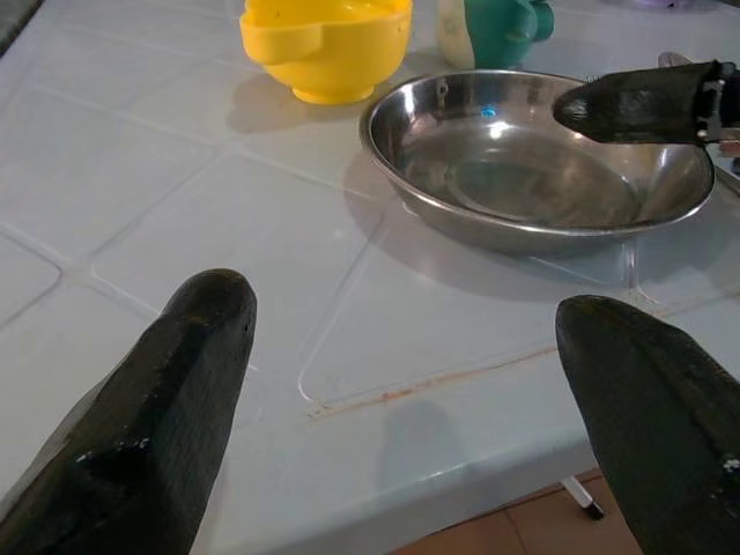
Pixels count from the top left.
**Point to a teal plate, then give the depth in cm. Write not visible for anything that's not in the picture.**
not visible

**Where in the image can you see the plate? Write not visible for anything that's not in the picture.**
(532, 174)

